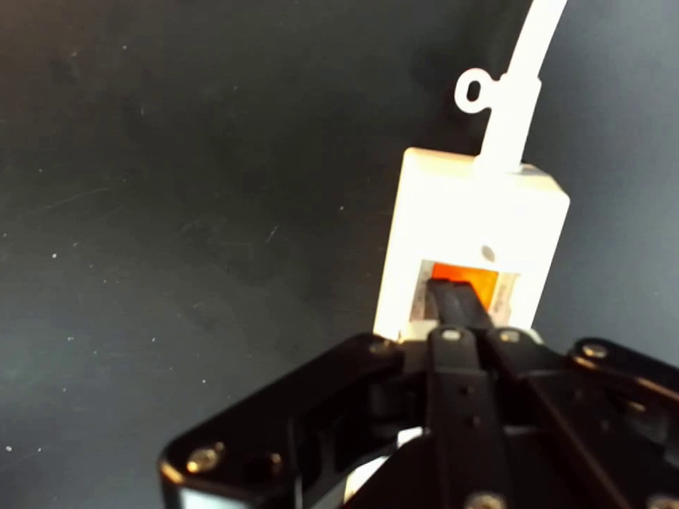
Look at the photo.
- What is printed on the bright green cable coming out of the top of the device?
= The cable at the top of the device is white, not green, and no printing can be seen on it.
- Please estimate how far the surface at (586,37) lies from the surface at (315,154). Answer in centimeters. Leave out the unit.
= 10.0
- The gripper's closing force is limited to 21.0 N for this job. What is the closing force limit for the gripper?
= 21.0 N
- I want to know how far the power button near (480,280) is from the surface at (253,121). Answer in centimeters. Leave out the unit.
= 9.9
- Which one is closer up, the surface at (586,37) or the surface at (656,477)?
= surface at (656,477)
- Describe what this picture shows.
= A black gripper reaches over a white power strip or switch box with an orange-red rocker switch and a white cable, lying on a dark, speckled surface.
